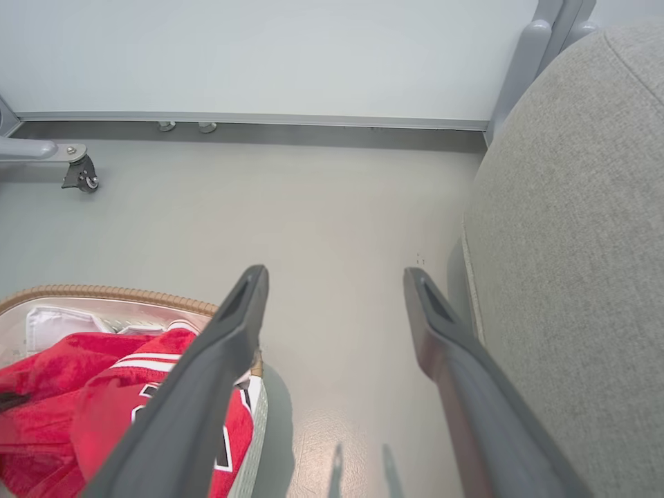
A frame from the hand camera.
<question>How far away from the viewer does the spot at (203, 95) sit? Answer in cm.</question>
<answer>Looks like 59.4 centimetres.</answer>
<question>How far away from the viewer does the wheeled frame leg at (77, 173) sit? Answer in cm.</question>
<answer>Looks like 57.8 centimetres.</answer>
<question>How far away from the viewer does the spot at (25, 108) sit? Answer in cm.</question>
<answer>Looks like 64.3 centimetres.</answer>
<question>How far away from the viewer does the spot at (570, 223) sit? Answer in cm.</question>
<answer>Looks like 20.7 centimetres.</answer>
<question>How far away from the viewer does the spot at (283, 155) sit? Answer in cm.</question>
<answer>Looks like 66.3 centimetres.</answer>
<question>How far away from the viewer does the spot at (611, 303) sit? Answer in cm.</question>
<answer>Looks like 17.1 centimetres.</answer>
